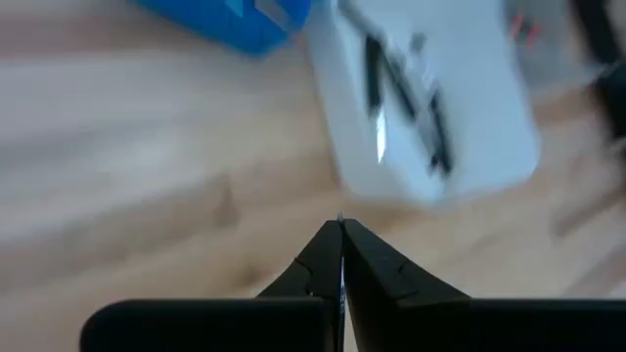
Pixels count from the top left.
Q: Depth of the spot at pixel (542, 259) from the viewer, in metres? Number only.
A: 0.349
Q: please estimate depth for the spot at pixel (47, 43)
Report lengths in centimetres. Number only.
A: 19.3
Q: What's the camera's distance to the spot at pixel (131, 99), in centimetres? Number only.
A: 20.7
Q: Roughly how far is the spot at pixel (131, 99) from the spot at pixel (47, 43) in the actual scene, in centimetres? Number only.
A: 5.5
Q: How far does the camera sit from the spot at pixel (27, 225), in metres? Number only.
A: 0.176
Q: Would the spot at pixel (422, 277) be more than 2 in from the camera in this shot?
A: Yes.
